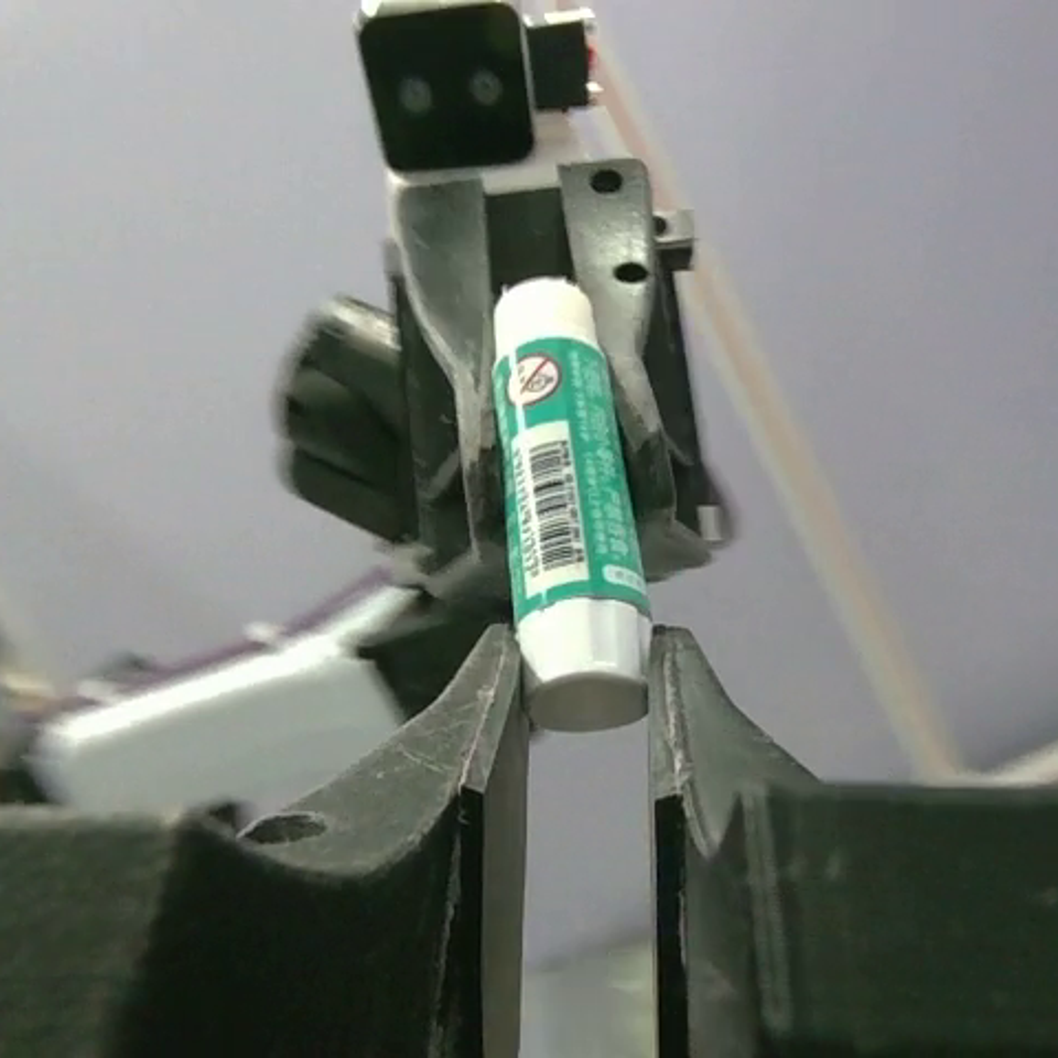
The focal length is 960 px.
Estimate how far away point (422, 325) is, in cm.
20.8
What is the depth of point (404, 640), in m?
0.344
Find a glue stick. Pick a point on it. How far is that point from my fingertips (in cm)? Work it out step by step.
Where the fingertips would meet: at (604, 645), depth ≈ 14.9 cm
Glue stick: at (574, 560), depth ≈ 13.5 cm
Ahead = object depth - fingertip depth = 13.5 - 14.9 = -1.4 cm
Right of the fingertips ≈ -0.4 cm
Down from the fingertips ≈ -1.4 cm
Straight-line distance = √(ahead² + right² + down²) = √((-1.4)² + (-0.4)² + (-1.4)²) = 2.0 cm
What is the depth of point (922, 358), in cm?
71.6
